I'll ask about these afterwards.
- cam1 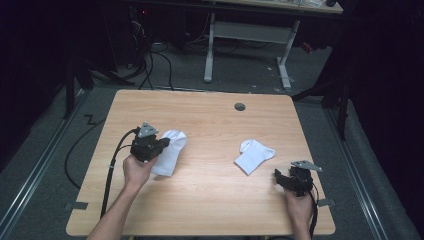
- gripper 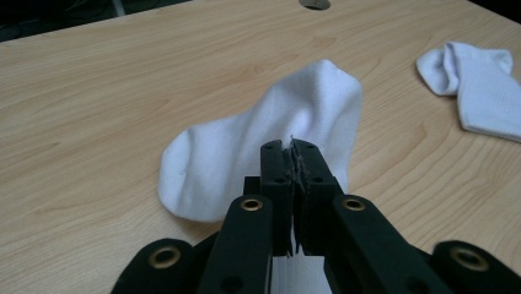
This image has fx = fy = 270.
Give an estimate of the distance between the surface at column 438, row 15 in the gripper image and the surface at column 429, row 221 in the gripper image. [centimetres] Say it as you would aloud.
thirty-seven centimetres

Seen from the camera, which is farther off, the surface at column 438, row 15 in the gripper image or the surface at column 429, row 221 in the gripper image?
the surface at column 438, row 15 in the gripper image

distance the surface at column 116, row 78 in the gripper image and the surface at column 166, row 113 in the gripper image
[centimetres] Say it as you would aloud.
eight centimetres

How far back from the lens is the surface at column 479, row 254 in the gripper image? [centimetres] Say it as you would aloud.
six centimetres

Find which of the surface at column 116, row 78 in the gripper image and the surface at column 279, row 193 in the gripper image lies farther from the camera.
the surface at column 116, row 78 in the gripper image

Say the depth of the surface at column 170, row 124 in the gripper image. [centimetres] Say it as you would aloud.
twenty-four centimetres

